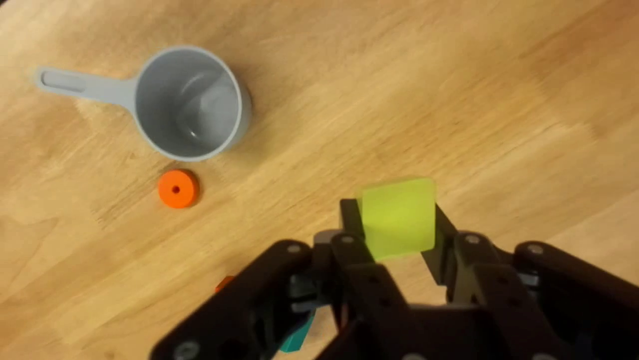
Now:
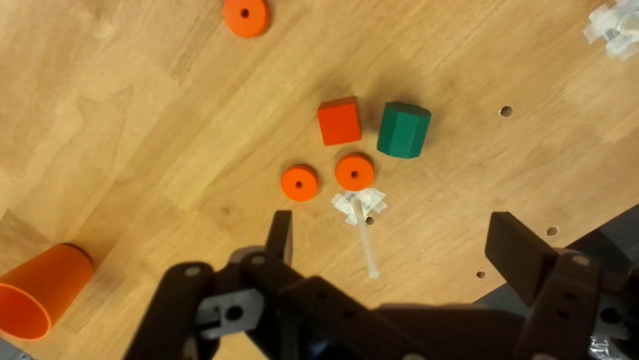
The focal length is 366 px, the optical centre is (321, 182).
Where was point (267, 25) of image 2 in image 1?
[194, 202]
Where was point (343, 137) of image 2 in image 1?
hidden
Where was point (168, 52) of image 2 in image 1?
[101, 200]
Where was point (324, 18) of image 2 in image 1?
[244, 209]
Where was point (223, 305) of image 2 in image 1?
on the gripper
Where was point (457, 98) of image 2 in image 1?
hidden
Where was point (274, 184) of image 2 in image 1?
hidden
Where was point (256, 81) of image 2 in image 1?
[173, 243]
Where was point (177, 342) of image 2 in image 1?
on the gripper
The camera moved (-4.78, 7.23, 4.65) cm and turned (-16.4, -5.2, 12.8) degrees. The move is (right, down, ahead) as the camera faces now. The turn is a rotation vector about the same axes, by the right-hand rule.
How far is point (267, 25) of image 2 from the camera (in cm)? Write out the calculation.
In image 1: (194, 202)
Lens distortion: small
Without the rotation = (194, 202) rotated by (16.4, 5.2, -12.8) degrees = (224, 122)
Parallax in y = 122 - 25 = 97 px
Pixels from centre = 122 - 182 = -60 px
Depth = (focal length * move down - pixels from centre * move ahead) / parallax = (366 * 7.23 - (-60) * 4.65) / 97 = (2646.18 - (-279)) / 97 = 2925.18 / 97 = 30.2 cm
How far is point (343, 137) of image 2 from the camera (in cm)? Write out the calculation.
In image 1: hidden, so can't triangulate
Depth ≈ 30.9 cm
